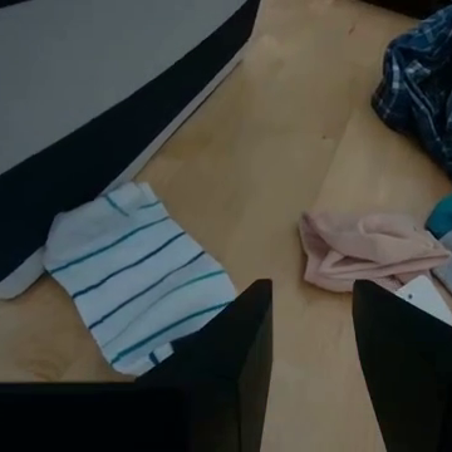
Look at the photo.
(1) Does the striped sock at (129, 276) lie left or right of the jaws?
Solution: Going by the photo, left.
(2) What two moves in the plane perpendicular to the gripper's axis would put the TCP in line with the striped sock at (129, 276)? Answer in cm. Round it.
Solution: It's 10 cm left and 5 cm down in the gripper's frame.
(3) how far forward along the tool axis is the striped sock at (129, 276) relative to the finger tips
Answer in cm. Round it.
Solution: 12 cm.
